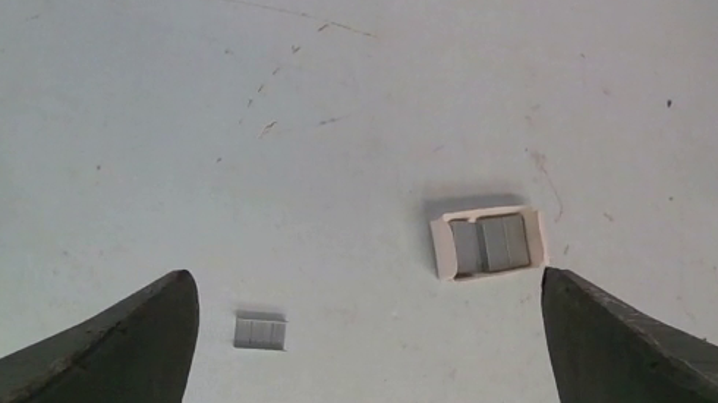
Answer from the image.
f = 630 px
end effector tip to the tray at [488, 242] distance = 182 mm
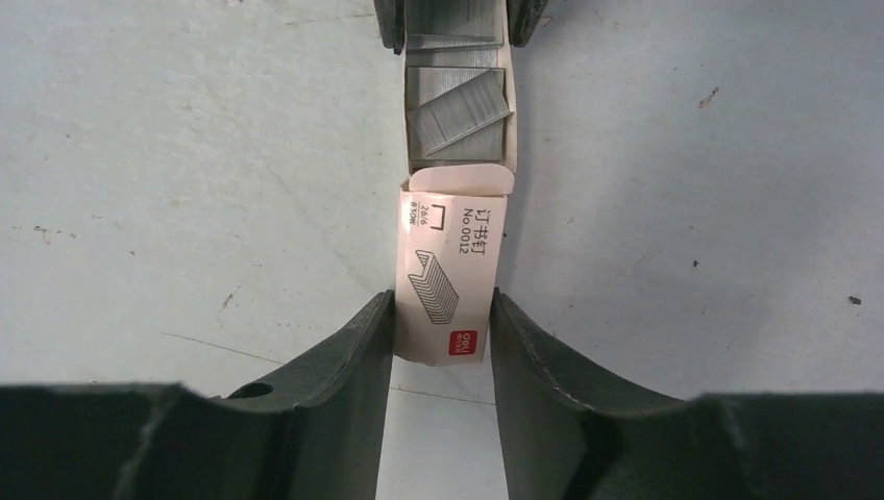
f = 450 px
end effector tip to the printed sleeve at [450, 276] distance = 24 mm
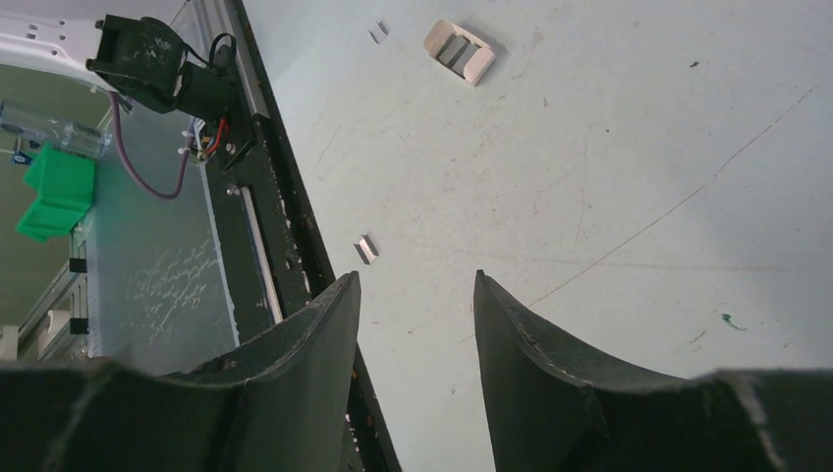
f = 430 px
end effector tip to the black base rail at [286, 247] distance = 338 mm
